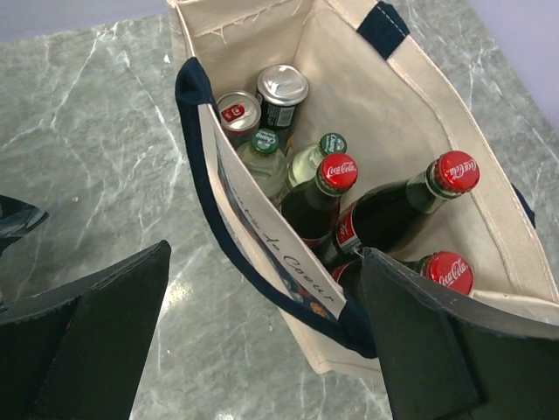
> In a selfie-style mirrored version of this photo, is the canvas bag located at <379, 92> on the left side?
yes
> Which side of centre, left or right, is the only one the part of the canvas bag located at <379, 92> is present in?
right
